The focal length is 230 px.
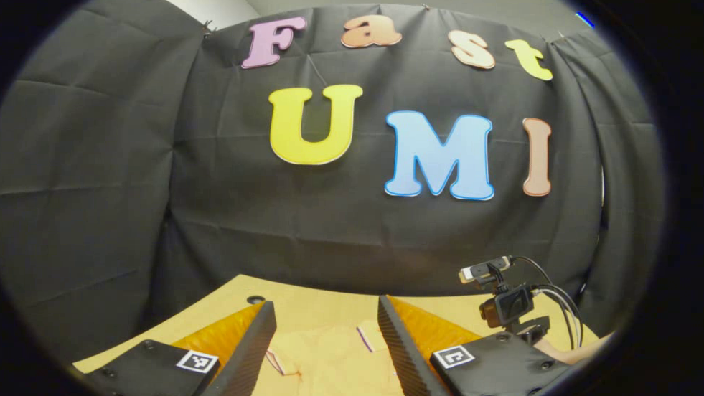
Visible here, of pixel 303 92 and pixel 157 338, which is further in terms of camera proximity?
pixel 303 92

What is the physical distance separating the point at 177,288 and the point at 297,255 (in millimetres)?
741

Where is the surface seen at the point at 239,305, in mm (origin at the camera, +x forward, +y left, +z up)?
(557, 327, -372)

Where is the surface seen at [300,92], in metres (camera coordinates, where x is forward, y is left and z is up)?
(0.765, 0.183, 0.455)

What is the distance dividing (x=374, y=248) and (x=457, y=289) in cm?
37.0

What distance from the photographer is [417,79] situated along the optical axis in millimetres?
724

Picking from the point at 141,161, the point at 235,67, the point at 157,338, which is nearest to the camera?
the point at 157,338

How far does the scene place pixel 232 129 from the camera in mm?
798

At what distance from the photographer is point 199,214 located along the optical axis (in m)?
0.821

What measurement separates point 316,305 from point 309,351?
0.234 metres

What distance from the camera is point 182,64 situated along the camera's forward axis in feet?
2.516

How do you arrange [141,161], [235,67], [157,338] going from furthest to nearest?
[235,67], [141,161], [157,338]

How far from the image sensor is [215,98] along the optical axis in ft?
2.646

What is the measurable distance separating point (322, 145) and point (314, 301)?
591 millimetres

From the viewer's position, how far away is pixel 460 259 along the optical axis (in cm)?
72.3

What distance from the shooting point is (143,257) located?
2.185 ft

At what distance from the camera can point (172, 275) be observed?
827 millimetres

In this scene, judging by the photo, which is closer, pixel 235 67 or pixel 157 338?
pixel 157 338

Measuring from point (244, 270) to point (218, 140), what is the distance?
2.048ft

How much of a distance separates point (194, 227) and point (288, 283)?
50.7cm

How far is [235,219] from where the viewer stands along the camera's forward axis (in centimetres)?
80.6

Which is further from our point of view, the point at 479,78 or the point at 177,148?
the point at 177,148

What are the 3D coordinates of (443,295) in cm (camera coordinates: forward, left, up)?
(73.1, -34.7, -40.3)
